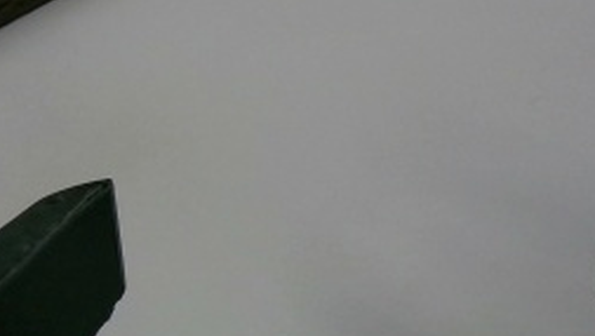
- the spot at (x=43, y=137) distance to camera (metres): 0.28
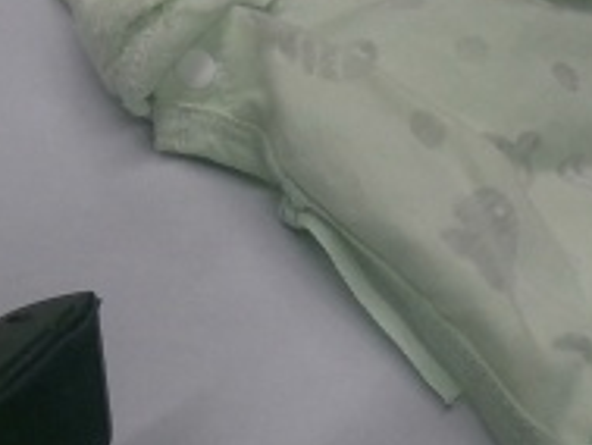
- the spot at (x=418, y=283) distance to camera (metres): 0.13
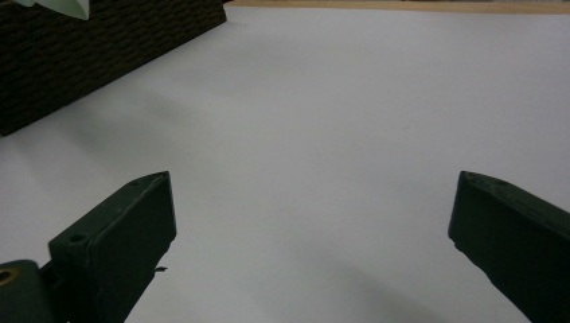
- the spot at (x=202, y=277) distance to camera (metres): 0.16
